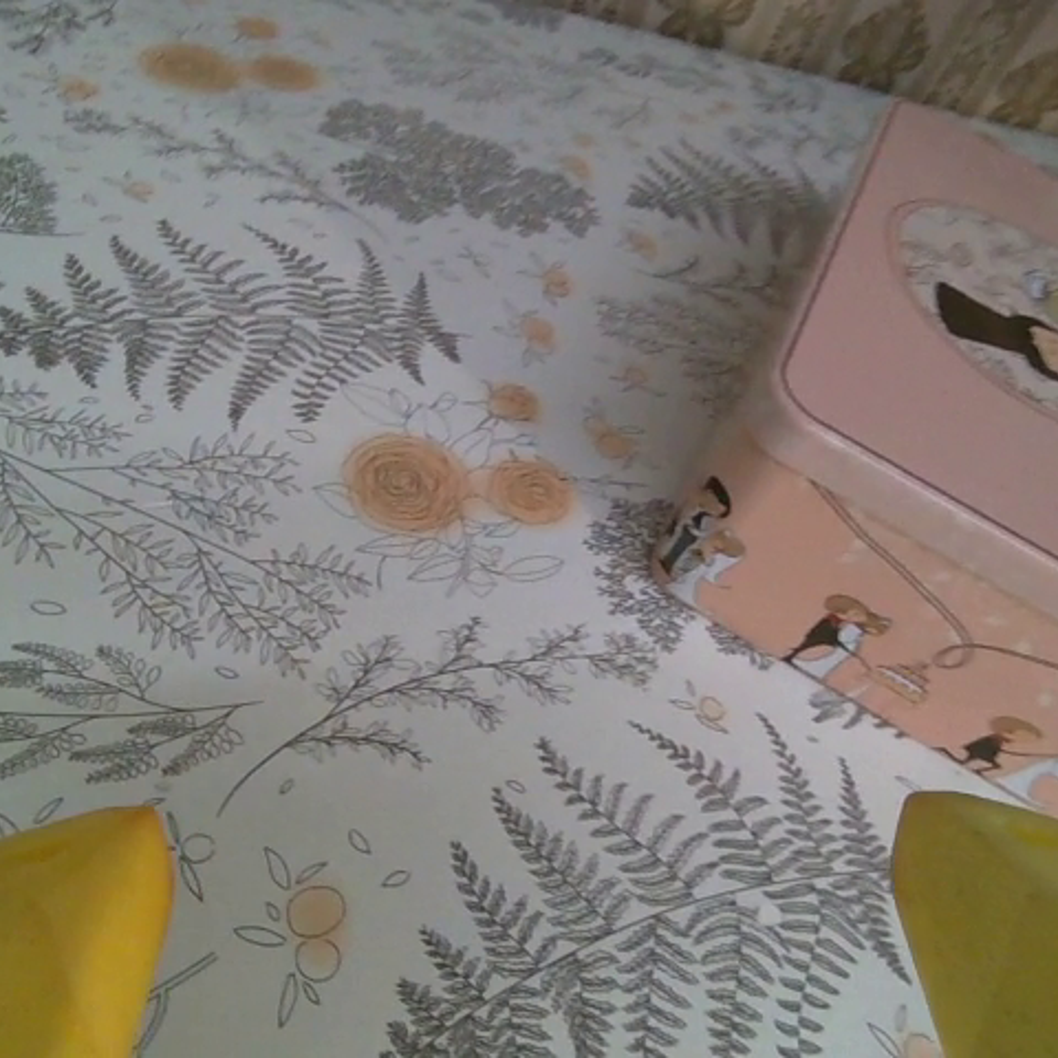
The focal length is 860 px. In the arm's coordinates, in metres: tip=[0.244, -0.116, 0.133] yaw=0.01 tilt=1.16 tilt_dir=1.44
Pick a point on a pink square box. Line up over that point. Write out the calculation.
Pink square box: at (990, 419)
Spot straight below the gripper: (362, 1032)
Error right in the picture ≈ 0.143 m
Error up in the picture ≈ 0.140 m
Picture right, in the arm's axes = (cos(yaw), sin(yaw)) = (cos(0.01), sin(0.01)) = (1.000, 0.010)
Picture up, in the arm's axes = (-sin(yaw), cos(yaw)) = (-0.010, 1.000)
Move = error right × picture right + error up × picture up = 0.143 × (1.000, 0.010) + 0.140 × (-0.010, 1.000) = (0.142, 0.141) m
Goal = tip + move = (0.244, -0.116) + (0.142, 0.141) = (0.386, 0.025) m
Distance to move = √(0.142² + 0.141²) = 0.200 m
Already lined up (within 0.02 m)? 0.200 ≥ 0.02, so no
